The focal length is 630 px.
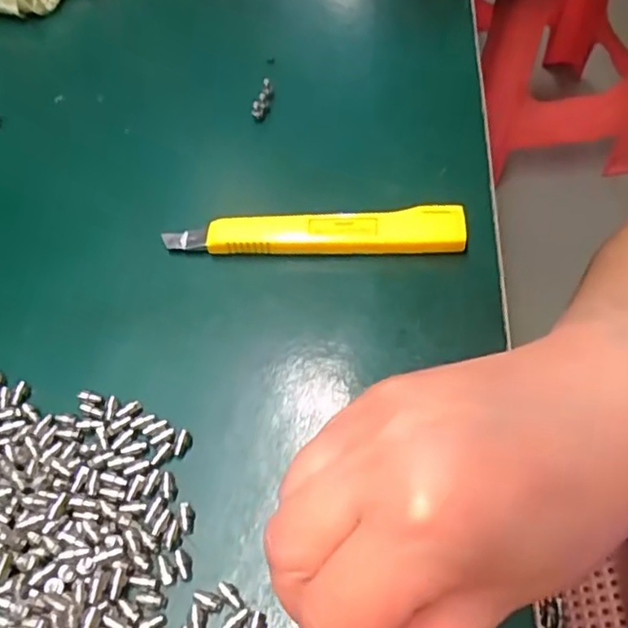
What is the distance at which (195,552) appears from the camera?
0.22 metres

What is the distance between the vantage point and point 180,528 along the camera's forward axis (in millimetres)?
221

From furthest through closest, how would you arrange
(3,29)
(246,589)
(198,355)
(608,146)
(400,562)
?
(608,146)
(3,29)
(198,355)
(246,589)
(400,562)

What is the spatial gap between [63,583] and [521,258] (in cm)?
119.6

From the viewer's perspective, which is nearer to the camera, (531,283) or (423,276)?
(423,276)

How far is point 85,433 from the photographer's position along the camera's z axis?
0.24m

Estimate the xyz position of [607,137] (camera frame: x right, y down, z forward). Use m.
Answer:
(0.576, -0.348, 1.235)

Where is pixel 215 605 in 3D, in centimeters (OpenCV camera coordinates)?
(-3.2, 9.6, 20.7)

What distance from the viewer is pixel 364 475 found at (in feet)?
0.53

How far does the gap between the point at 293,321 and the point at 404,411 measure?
0.347ft

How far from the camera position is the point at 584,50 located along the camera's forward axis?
56.40 inches

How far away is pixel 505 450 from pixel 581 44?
151.9 cm

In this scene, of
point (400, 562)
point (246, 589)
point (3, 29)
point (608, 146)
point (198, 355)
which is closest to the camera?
point (400, 562)

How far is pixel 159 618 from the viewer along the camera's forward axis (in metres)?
0.21

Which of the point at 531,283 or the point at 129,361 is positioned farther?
the point at 531,283

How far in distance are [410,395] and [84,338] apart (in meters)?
0.16

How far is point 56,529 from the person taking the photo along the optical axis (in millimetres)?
224

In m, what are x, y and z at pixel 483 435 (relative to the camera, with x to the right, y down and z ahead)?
(0.043, 0.031, 0.159)

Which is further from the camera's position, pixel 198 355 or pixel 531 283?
pixel 531 283

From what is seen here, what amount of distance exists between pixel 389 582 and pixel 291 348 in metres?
0.12

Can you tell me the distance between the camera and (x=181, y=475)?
0.774 feet

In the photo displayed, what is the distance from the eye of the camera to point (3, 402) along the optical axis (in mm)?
252

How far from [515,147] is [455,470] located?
1131 mm
